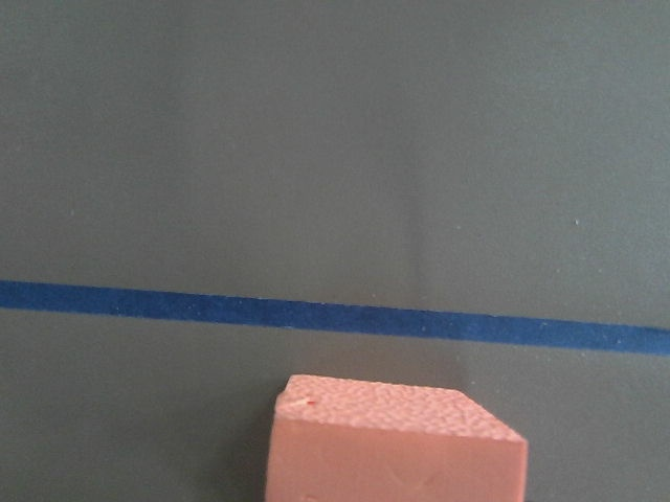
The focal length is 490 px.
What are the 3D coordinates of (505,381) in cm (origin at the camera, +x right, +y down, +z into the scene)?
(6.0, 4.5, 17.1)

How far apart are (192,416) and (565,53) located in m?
0.190

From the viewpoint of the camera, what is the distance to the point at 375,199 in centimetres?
17.6

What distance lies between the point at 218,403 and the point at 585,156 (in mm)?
159

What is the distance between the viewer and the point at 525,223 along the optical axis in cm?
17.6

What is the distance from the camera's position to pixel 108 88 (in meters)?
0.179

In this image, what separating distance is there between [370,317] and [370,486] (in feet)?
0.217

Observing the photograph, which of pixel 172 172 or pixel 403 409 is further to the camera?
pixel 172 172

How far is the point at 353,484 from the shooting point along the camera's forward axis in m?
0.115

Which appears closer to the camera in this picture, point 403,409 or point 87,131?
point 403,409

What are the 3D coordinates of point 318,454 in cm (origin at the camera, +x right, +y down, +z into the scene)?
(-0.4, 4.7, 11.5)

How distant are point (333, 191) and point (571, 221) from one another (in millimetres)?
87

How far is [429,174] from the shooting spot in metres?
0.178

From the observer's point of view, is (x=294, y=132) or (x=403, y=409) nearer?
(x=403, y=409)

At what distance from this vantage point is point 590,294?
175 millimetres

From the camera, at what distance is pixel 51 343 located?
0.169m

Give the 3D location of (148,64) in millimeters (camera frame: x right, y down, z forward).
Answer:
(-69, -70, 180)

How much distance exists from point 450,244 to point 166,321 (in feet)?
0.342

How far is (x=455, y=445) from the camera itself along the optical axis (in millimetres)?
117

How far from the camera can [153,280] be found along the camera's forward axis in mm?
172

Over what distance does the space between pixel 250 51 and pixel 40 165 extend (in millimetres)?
87
